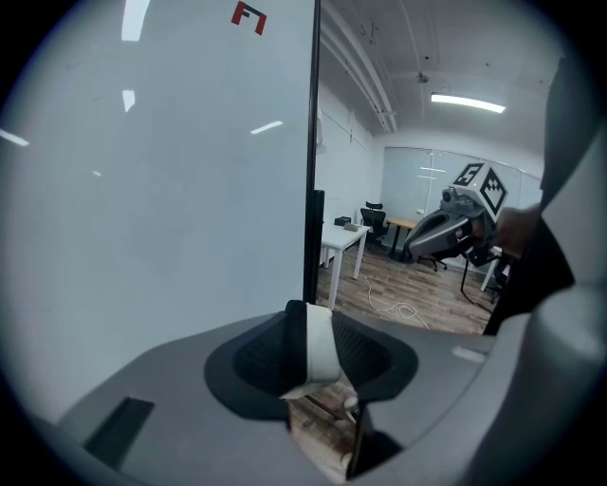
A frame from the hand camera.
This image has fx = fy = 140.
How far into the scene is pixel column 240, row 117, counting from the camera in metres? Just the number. 0.116
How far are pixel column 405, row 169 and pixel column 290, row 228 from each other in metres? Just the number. 3.604
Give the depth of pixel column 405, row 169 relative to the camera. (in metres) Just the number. 2.570
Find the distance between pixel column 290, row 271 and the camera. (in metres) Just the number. 0.255
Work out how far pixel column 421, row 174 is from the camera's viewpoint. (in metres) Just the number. 2.399
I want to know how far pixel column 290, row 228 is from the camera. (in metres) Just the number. 0.227
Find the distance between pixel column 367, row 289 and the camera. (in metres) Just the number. 1.762
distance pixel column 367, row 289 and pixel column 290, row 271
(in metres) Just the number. 1.825
